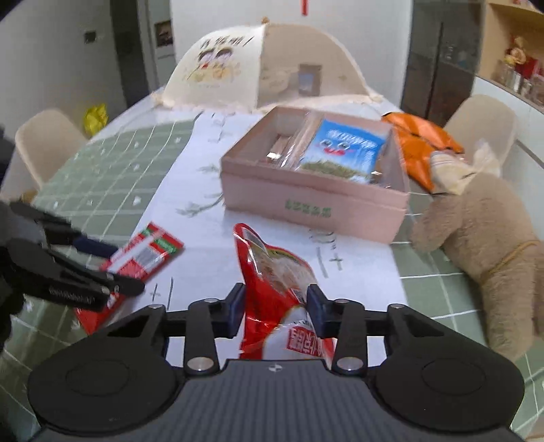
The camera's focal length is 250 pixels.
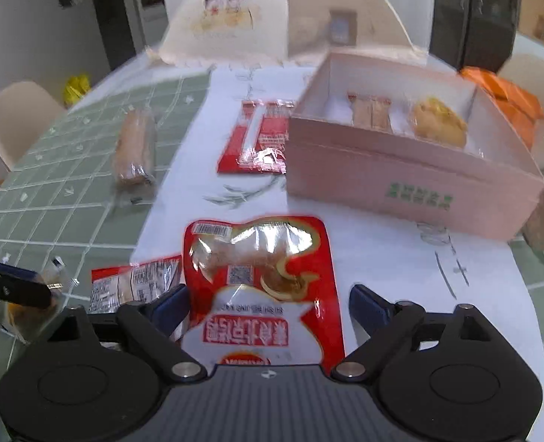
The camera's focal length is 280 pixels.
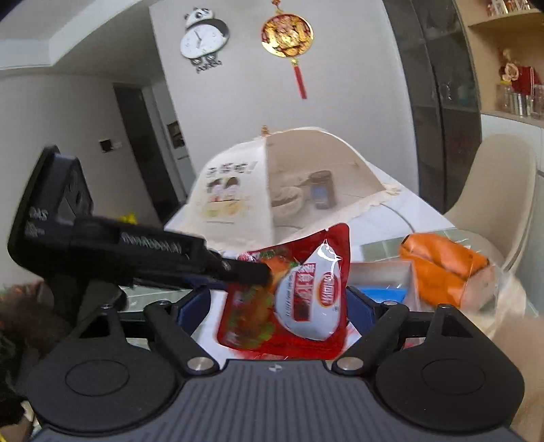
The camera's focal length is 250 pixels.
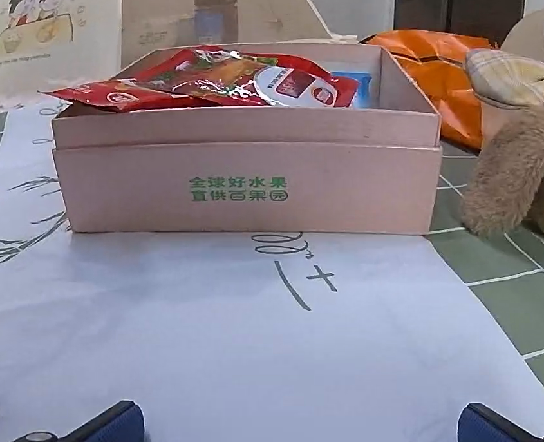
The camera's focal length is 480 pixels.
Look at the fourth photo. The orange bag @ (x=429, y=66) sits 37.7 cm from the camera.
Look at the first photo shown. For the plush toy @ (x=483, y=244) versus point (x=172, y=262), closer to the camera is the plush toy @ (x=483, y=244).
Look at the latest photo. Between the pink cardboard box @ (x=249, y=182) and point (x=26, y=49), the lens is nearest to the pink cardboard box @ (x=249, y=182).
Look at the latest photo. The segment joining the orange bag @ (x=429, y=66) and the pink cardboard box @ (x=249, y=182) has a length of 23.0 cm.
